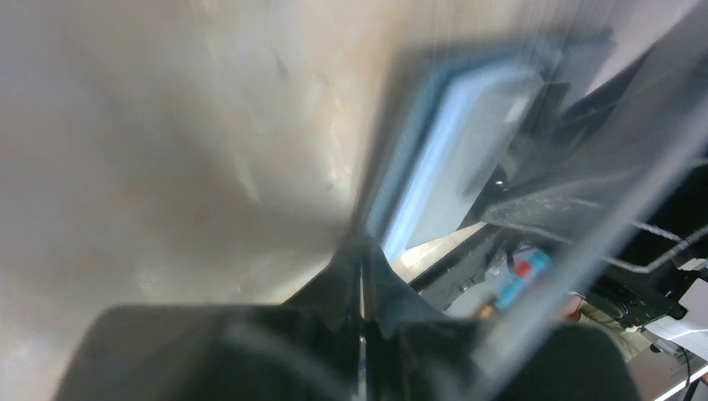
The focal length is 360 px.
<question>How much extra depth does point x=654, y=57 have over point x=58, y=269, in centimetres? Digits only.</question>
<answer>8.4</answer>
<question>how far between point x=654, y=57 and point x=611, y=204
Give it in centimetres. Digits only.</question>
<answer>6.5</answer>
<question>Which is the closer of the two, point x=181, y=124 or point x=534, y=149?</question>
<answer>point x=181, y=124</answer>
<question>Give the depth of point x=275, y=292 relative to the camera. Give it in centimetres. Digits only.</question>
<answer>13.4</answer>
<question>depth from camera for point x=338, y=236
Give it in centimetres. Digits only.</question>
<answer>13.7</answer>
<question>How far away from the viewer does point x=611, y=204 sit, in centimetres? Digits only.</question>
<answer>15.5</answer>
